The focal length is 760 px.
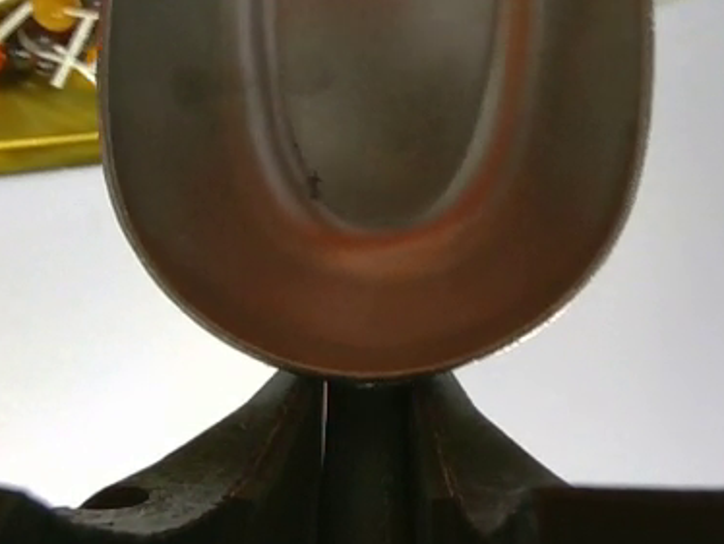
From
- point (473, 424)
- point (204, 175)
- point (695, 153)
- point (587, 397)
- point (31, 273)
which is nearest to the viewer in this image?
point (473, 424)

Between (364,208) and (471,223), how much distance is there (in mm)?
18

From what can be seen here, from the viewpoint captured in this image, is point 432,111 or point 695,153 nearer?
point 432,111

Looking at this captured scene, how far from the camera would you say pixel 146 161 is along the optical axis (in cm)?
11.3

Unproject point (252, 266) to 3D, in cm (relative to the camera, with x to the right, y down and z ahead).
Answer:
(-1.7, -0.1, 11.9)

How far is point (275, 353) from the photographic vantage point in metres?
0.110

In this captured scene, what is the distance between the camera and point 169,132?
116 millimetres

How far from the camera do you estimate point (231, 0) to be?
0.121m

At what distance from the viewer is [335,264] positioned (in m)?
0.123

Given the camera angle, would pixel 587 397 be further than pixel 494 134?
Yes

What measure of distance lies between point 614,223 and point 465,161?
0.029m

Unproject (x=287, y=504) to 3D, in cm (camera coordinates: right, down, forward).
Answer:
(-0.8, 2.6, 8.5)

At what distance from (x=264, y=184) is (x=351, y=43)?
2.7cm

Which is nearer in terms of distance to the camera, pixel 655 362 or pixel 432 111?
pixel 432 111

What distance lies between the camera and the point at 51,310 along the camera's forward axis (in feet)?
1.944

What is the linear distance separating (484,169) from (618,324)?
531 mm

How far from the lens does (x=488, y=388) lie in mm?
742

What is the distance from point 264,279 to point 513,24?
0.056m

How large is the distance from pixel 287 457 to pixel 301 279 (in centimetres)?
3.8

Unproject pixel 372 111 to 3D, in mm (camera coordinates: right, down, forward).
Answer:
(2, -27, 125)

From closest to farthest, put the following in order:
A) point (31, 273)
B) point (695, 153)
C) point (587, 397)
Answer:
point (695, 153), point (31, 273), point (587, 397)

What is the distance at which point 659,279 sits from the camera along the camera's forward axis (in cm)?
58.2

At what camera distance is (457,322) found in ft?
0.370
